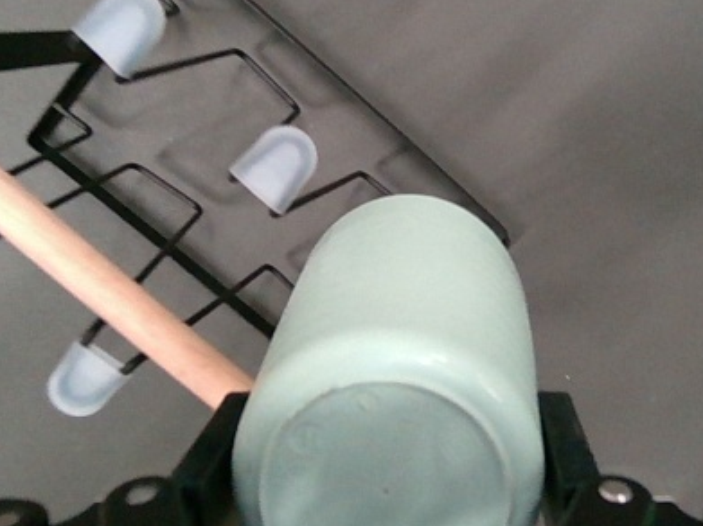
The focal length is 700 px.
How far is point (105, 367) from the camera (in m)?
0.222
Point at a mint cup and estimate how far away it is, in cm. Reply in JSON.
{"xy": [391, 451], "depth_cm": 12.3}
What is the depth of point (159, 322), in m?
0.199
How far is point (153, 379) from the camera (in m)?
0.393
